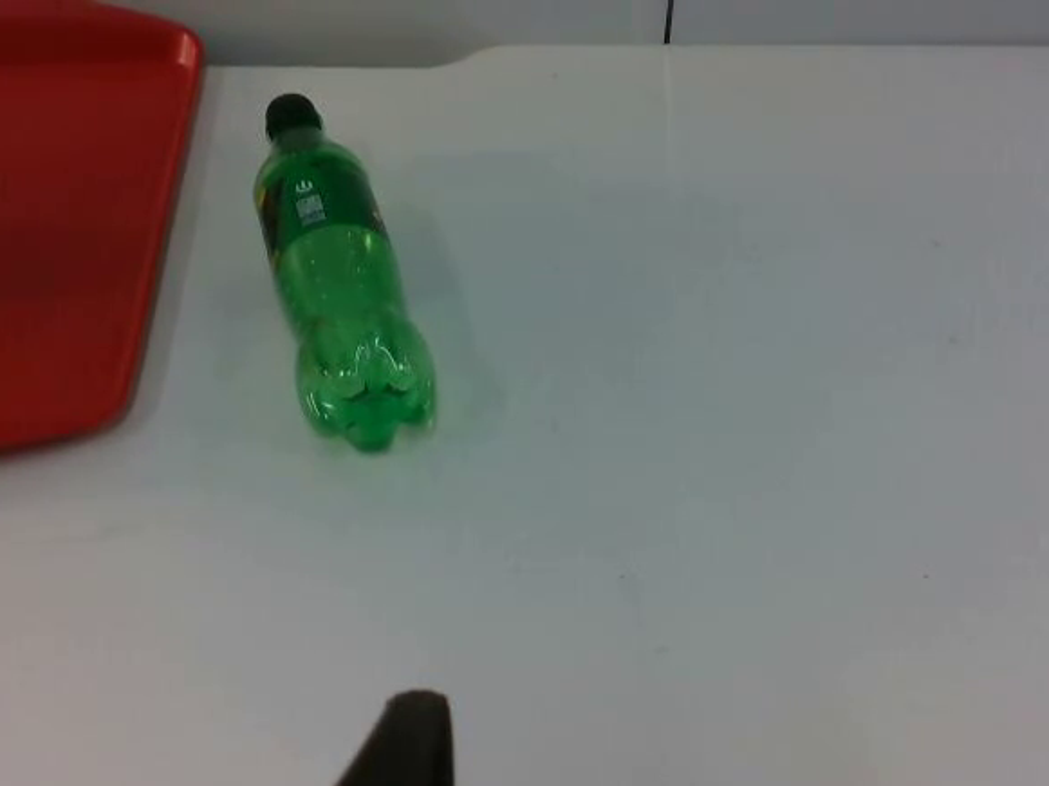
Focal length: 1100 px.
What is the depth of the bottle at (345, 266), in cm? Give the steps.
Physical span ≈ 5.7 cm
Edges: (278, 289), (393, 251)
Span in pixels = √((393 − 278)² + (289 − 251)²) = 121 px
Depth = focal length × physical span ÷ span in pixels = 1100 × 5.7 ÷ 121 = 51.8 cm
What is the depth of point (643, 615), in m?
0.447
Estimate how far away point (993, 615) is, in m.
0.446
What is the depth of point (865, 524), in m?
0.475
